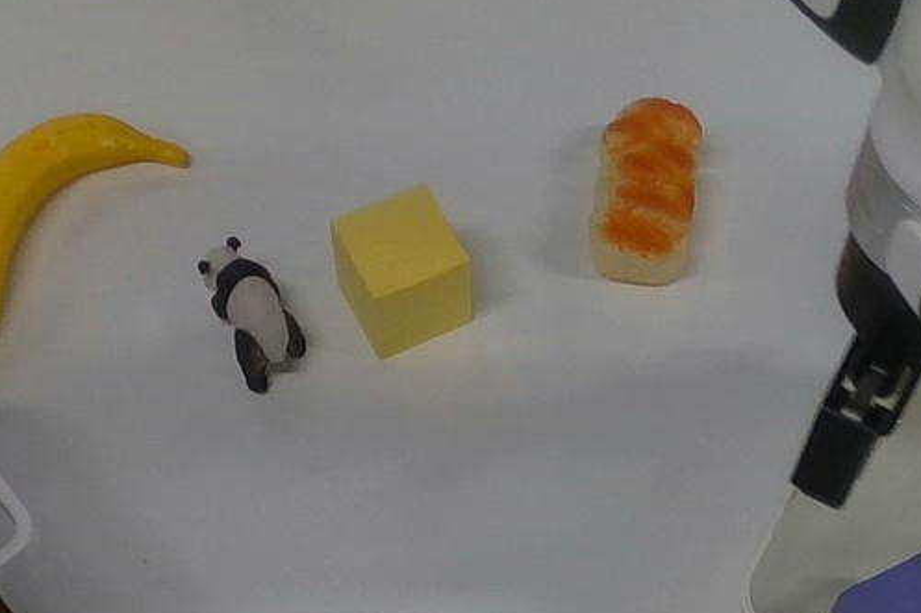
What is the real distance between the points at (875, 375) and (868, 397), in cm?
1.3
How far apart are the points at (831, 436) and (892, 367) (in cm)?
3.9
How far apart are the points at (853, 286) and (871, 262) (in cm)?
2.3
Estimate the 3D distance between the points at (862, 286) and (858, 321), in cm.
2.1
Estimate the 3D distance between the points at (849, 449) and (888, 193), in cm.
13.0
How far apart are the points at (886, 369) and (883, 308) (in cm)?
3.8
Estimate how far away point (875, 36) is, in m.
0.585
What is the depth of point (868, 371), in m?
0.709
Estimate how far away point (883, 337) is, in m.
0.689
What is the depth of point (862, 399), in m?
0.701
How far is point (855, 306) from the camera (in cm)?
69.0
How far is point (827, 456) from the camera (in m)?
0.720
